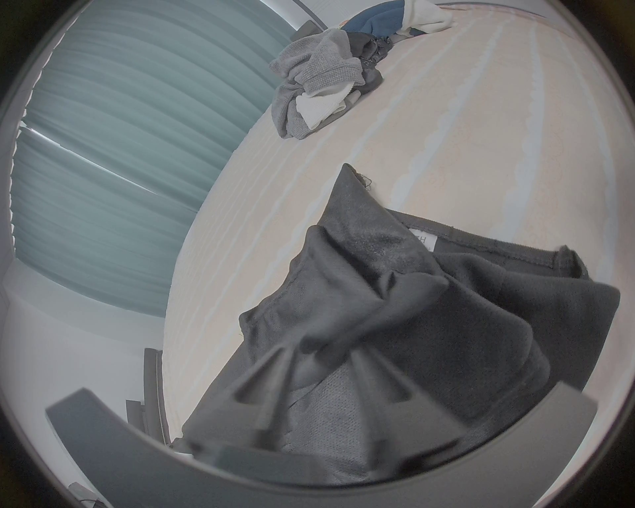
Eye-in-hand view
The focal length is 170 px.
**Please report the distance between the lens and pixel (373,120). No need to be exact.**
7 inches

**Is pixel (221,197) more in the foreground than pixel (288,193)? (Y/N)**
N

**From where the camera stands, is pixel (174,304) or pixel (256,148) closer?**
pixel (256,148)

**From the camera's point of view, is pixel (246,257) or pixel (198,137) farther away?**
pixel (198,137)

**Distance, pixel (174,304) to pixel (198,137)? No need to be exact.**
45 inches

